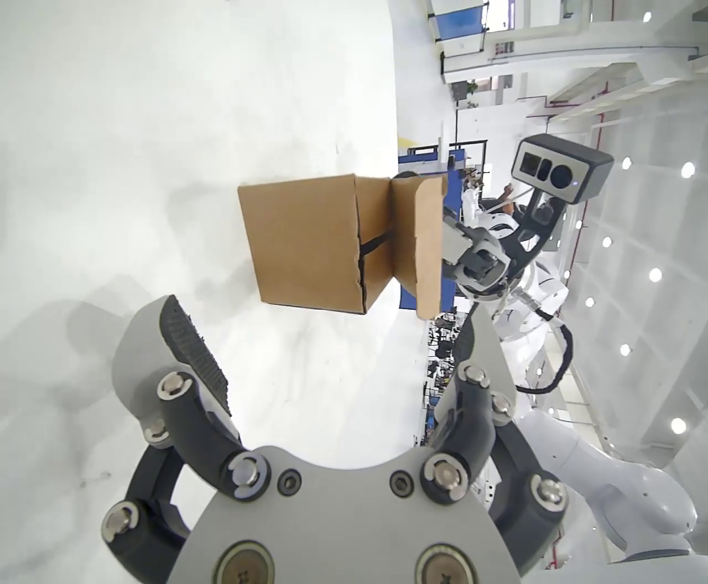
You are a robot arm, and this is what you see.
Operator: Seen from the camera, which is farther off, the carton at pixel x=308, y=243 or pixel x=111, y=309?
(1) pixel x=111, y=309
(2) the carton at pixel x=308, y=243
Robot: (2)
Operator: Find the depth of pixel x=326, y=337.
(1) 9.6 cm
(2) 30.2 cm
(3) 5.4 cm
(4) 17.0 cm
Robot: (2)
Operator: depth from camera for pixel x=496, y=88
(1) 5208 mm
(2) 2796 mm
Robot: (1)
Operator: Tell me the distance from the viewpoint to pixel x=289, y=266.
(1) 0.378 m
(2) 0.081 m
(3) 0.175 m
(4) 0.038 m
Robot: (3)
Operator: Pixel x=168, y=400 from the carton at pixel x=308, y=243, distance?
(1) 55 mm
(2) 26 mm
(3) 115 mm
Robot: (3)
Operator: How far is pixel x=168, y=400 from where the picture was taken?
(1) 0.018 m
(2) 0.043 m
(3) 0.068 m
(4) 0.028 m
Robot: (3)
